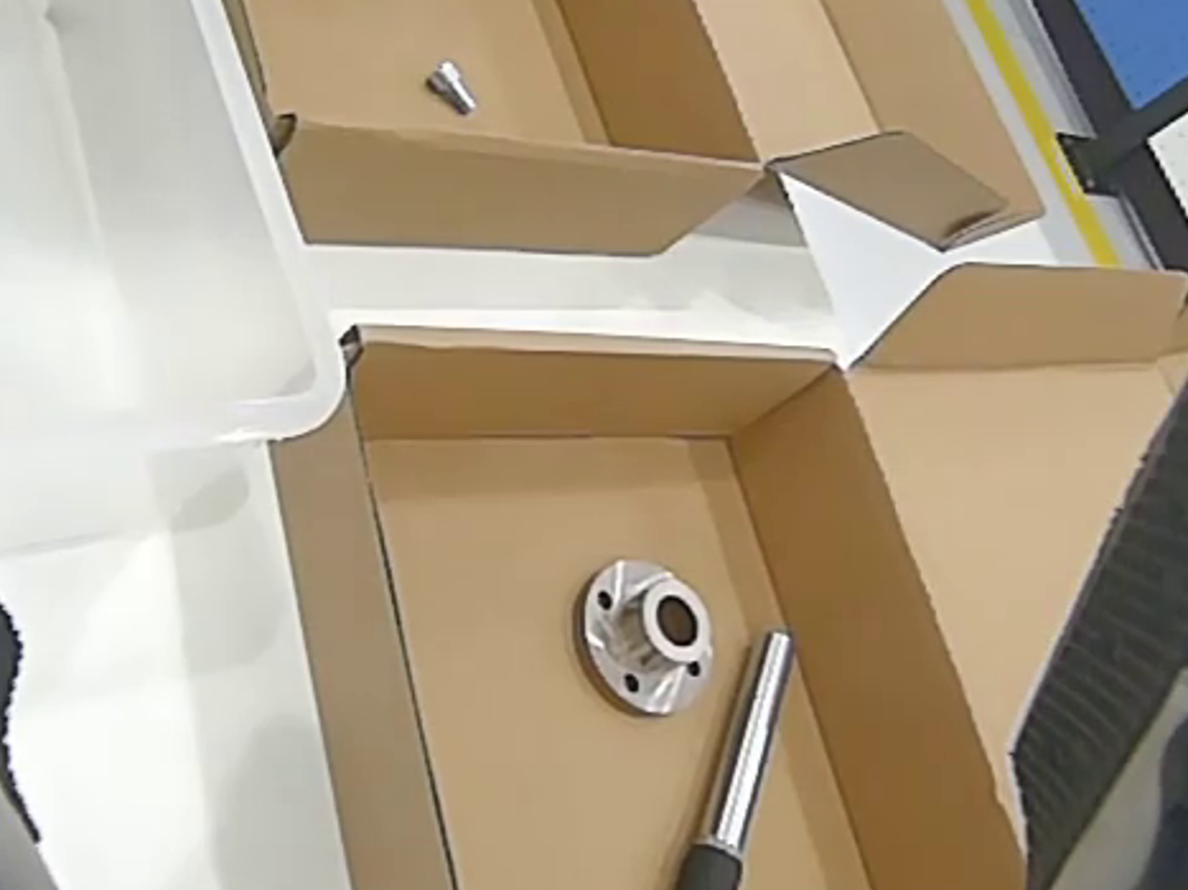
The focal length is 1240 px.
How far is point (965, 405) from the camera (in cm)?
47.4
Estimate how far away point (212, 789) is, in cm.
32.2
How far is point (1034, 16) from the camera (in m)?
2.426
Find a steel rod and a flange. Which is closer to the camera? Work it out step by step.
Steel rod: at (716, 881), depth ≈ 37.5 cm
Flange: at (647, 639), depth ≈ 41.4 cm
Compare the depths: 37.5 < 41.4
Closer to the camera: steel rod
